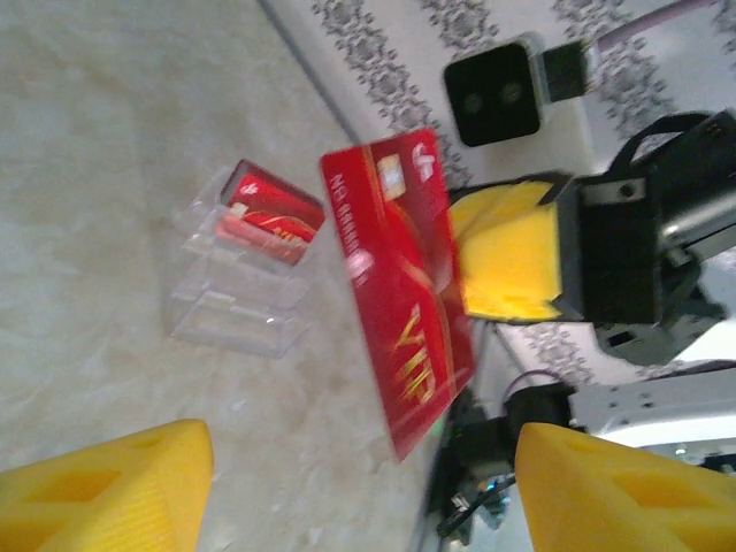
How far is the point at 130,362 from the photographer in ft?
0.951

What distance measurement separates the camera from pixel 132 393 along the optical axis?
283 millimetres

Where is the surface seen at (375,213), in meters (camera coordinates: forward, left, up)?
(0.116, -0.004, 0.017)

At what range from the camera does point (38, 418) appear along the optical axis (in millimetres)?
240

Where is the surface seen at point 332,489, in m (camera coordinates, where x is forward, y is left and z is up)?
(0.376, 0.023, -0.175)

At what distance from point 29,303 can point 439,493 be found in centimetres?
41.5

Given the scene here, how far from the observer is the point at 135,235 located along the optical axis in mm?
330

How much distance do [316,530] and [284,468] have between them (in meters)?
0.054

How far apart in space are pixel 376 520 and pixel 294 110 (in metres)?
0.480

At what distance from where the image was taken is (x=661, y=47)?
545mm

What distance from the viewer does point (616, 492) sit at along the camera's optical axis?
6.4cm

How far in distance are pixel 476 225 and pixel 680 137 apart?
0.162 metres

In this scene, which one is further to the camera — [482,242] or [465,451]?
[465,451]

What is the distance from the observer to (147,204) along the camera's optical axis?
1.149ft

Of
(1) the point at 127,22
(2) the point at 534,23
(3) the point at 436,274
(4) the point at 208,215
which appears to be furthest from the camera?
(2) the point at 534,23

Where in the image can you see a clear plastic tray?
(236,299)

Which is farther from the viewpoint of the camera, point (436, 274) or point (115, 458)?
point (436, 274)

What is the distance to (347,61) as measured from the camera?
2.271ft
